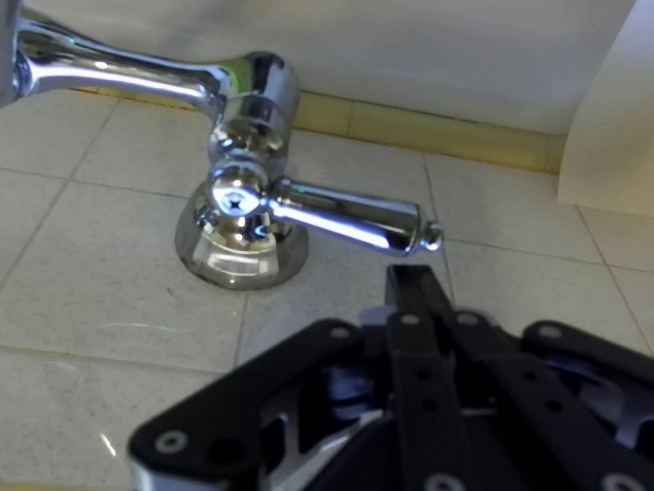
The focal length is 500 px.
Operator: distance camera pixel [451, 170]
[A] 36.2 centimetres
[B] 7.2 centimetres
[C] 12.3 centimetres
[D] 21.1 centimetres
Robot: A
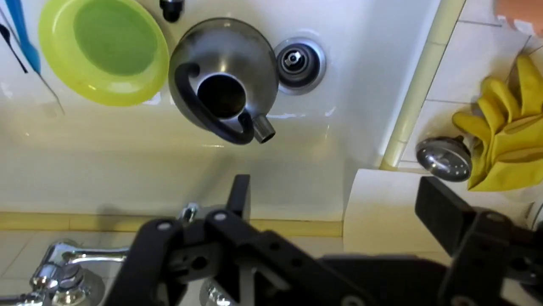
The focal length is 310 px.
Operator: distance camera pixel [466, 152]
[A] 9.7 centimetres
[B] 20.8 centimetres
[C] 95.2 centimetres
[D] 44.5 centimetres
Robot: D
